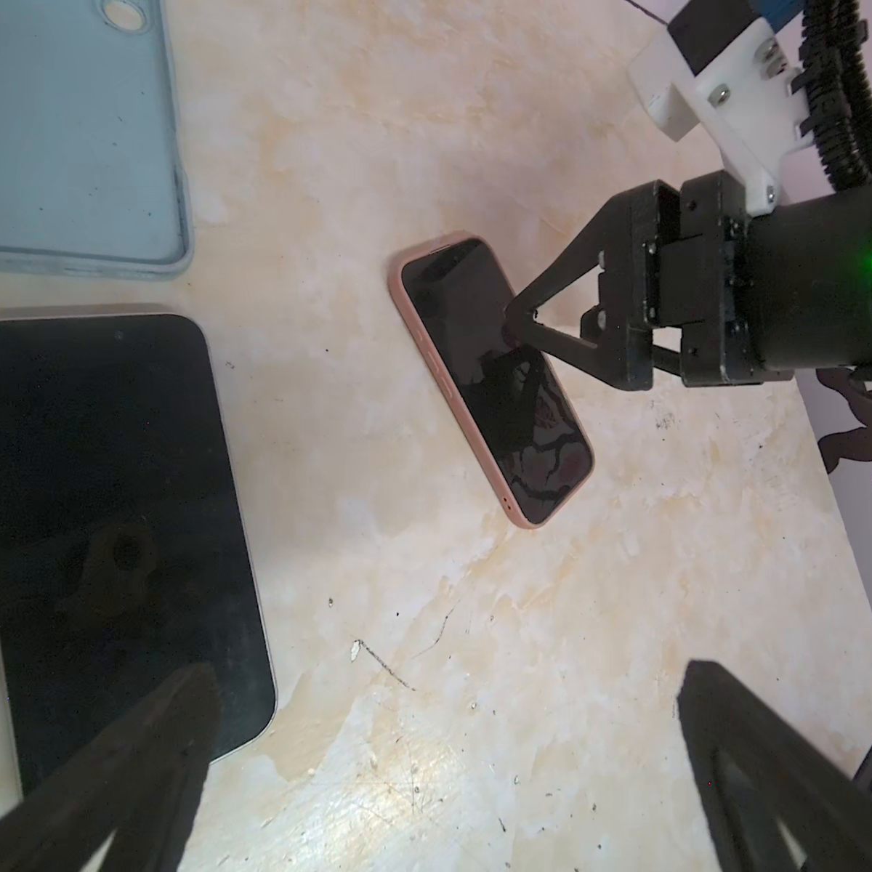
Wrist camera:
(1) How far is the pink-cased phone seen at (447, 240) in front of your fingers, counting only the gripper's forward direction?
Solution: Approx. 236 mm.
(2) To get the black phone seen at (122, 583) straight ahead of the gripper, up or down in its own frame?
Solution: In the tool frame, pointing straight at the black phone seen at (122, 583) requires the gripper to move down.
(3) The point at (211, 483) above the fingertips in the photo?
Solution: Yep.
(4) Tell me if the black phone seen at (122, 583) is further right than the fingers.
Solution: Nope.
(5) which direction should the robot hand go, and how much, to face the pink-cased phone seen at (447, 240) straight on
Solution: Approximately 4 mm to the right and 45 mm up.
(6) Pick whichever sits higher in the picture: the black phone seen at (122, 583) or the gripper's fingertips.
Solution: The black phone seen at (122, 583) is higher in the picture.
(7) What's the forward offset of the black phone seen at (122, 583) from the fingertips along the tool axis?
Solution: 58 mm in the pointing direction.
